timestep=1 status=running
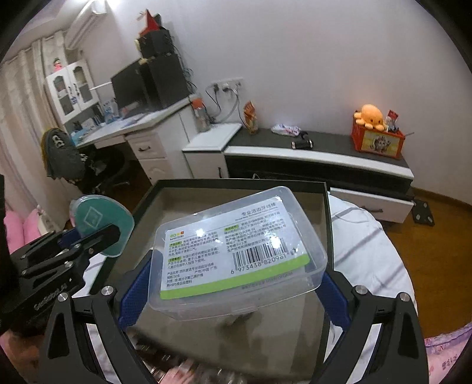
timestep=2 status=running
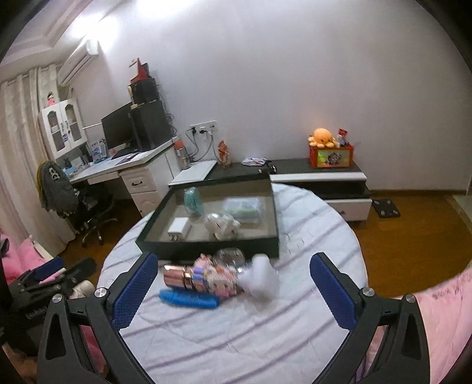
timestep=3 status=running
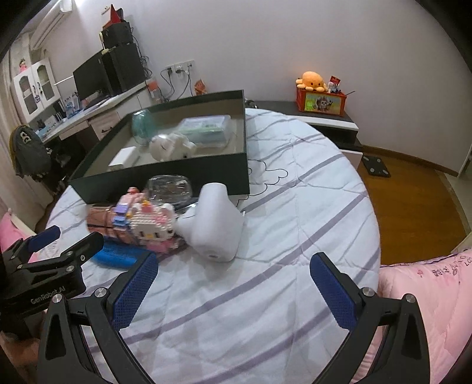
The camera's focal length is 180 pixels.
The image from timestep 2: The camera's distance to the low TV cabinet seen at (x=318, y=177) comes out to 43.3 inches.
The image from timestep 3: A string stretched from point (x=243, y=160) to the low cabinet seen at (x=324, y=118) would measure 42.8 inches.
